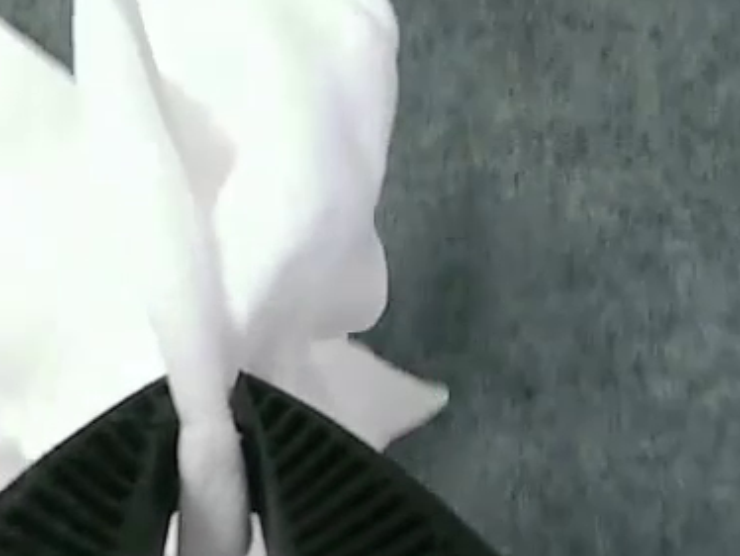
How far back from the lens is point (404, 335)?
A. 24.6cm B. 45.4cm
A.
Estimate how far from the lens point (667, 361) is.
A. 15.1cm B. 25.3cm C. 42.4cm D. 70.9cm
B.
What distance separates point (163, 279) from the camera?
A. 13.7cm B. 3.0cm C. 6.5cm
A.
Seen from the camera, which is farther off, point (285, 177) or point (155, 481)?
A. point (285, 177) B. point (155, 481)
A.
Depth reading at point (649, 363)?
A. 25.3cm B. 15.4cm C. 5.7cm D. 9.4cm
A.
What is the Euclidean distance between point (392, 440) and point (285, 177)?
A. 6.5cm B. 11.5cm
B.
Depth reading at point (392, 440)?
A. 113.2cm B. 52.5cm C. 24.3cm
C.
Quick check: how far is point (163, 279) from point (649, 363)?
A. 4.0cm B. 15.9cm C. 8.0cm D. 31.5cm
B.
